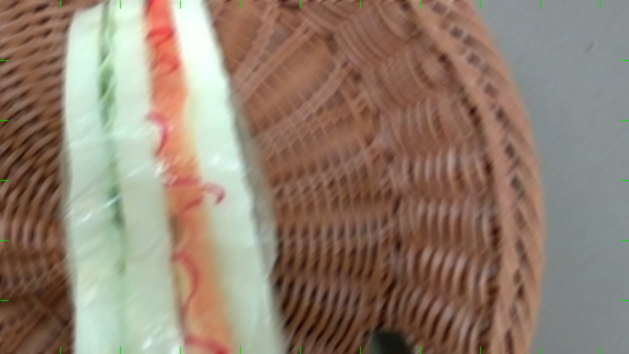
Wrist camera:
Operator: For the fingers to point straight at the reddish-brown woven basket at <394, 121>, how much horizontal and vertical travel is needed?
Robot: right by 75mm, up by 40mm
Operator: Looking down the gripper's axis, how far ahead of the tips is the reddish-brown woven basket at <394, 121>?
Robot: roughly 92mm
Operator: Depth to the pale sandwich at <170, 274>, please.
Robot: roughly 165mm
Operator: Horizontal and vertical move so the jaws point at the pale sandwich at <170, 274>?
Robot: left by 2mm, up by 16mm
